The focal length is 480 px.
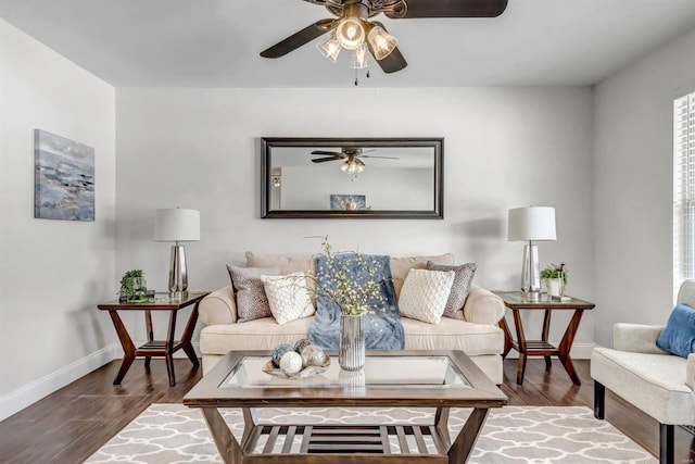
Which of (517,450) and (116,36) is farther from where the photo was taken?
(116,36)

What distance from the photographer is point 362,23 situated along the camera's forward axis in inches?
86.0

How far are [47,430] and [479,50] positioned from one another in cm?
383

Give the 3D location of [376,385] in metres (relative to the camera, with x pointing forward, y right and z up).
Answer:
(2.14, 0.13, -0.68)

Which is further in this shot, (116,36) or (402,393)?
(116,36)

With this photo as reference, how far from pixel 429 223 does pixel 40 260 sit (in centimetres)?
317

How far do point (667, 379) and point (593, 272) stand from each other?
2.34m

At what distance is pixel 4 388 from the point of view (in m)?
3.07

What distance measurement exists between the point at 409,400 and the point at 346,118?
313 centimetres

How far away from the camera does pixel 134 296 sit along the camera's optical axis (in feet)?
12.5

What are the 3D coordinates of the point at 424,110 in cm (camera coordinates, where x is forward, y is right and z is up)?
(455, 72, 115)

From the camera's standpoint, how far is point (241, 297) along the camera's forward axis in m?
3.75

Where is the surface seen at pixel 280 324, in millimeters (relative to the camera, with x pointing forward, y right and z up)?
(3592, -497, -687)

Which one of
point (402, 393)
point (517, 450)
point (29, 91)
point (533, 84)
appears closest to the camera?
point (402, 393)

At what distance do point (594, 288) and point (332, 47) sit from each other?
11.6ft

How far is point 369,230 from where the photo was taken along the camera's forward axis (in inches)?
179

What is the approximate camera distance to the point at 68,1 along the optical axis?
2855mm

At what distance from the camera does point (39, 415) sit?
3080 mm

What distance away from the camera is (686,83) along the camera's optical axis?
3.28 meters

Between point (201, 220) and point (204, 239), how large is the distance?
186 mm

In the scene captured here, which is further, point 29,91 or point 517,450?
point 29,91

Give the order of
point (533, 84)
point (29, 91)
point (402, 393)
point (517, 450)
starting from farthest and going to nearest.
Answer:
point (533, 84) → point (29, 91) → point (517, 450) → point (402, 393)

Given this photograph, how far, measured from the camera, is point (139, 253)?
455cm
